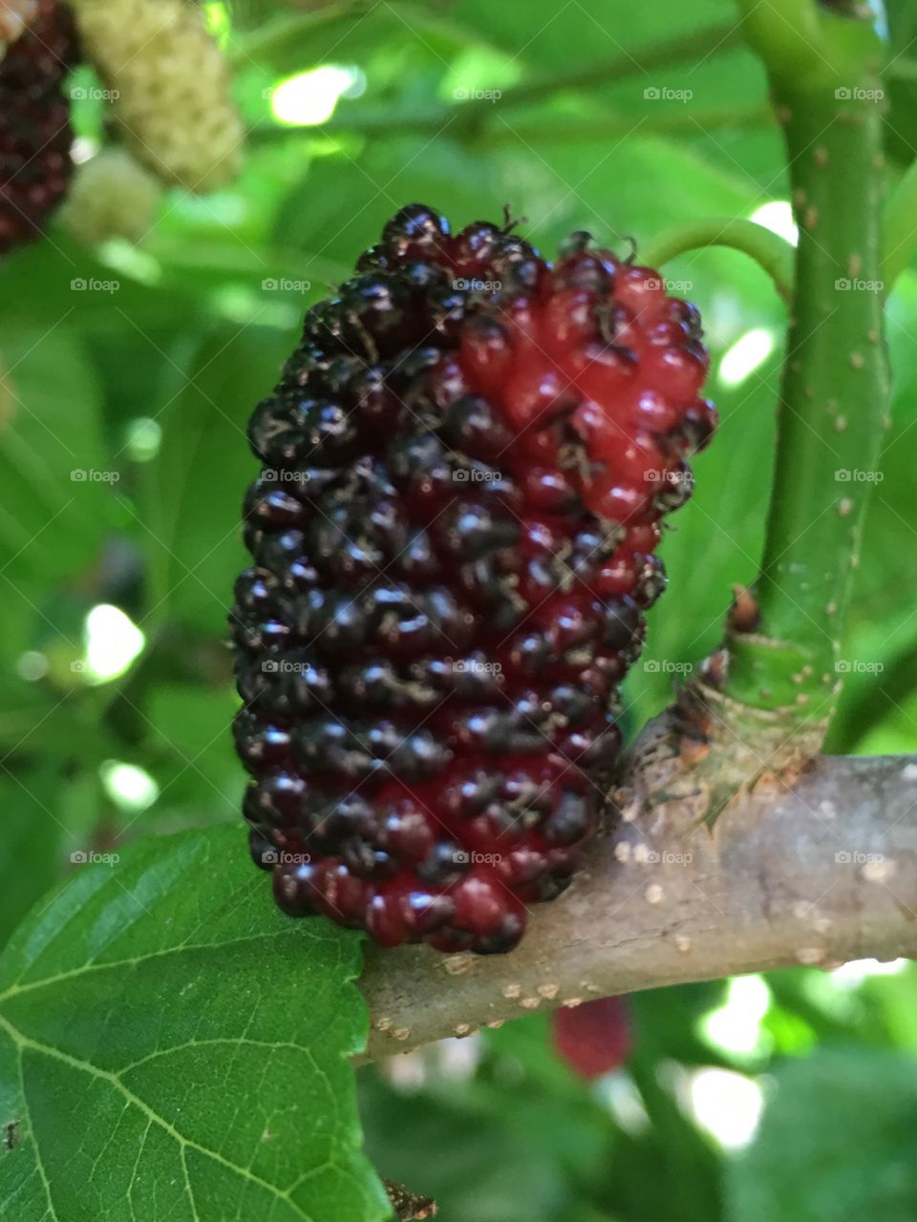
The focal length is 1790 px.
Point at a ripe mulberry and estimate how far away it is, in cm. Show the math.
Location: (458, 571)
Edge pixels: (378, 937), (519, 241)
Span in the image = sqrt((519 - 378)^2 + (937 - 241)^2) = 710 px
True span: about 2.6 cm
Distance = focal length * true span / span in the image = 1790 * 2.6 / 710 = 6.6 cm
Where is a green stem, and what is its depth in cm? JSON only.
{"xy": [730, 239], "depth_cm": 6.9}
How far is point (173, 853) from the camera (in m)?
0.077
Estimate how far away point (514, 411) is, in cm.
6.5
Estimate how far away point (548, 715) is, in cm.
6.6
